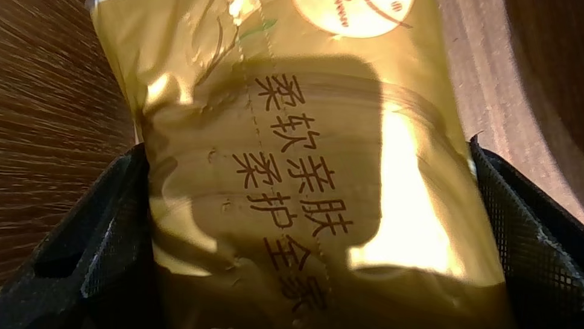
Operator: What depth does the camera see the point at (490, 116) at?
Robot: 149 mm
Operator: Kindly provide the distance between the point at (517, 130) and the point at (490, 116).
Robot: 11 mm
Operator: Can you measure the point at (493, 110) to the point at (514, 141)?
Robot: 14 mm
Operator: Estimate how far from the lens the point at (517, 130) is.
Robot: 148 mm
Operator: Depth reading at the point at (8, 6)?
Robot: 101 mm
